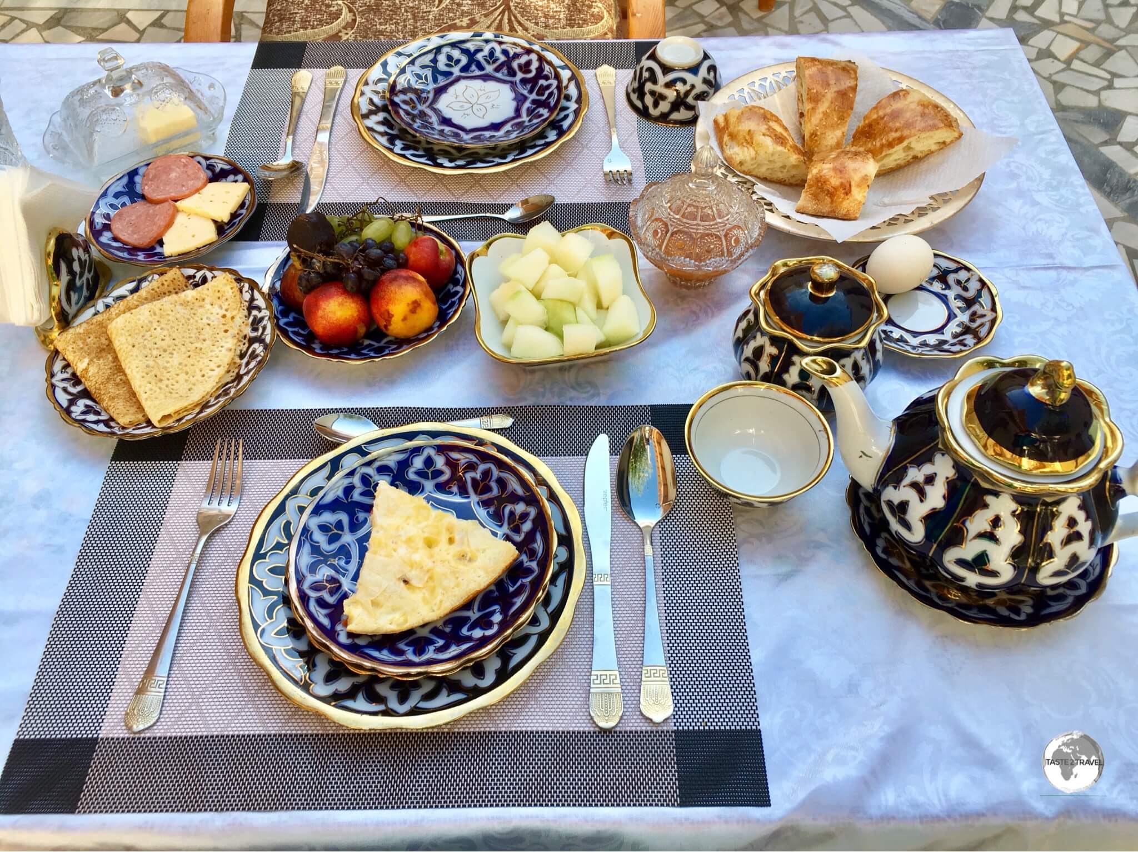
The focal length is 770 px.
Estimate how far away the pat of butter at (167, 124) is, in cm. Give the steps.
Edges: (138, 132), (195, 114)
Physical span across the view ≈ 8.6 cm
Span in pixels = √((195 − 138)² + (132 − 114)²) = 60 px
Depth = focal length × physical span / span in pixels = 770 × 8.6 / 60 = 110.4 cm
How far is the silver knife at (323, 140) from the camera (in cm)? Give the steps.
Edges: (338, 65), (308, 213)
Physical span across the view ≈ 22.2 cm
Span in pixels = √((338 − 308)² + (213 − 65)²) = 151 px
Depth = focal length × physical span / span in pixels = 770 × 22.2 / 151 = 113.2 cm
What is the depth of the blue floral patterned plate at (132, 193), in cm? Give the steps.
Edges: (85, 228), (255, 194)
Physical span across the view ≈ 23.0 cm
Span in pixels = √((255 − 85)² + (228 − 194)²) = 173 px
Depth = focal length × physical span / span in pixels = 770 × 23.0 / 173 = 102.4 cm
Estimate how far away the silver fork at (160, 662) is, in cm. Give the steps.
Edges: (239, 440), (139, 733)
Physical span across the view ≈ 29.8 cm
Span in pixels = √((239 − 139)² + (733 − 440)²) = 310 px
Depth = focal length × physical span / span in pixels = 770 × 29.8 / 310 = 74.0 cm
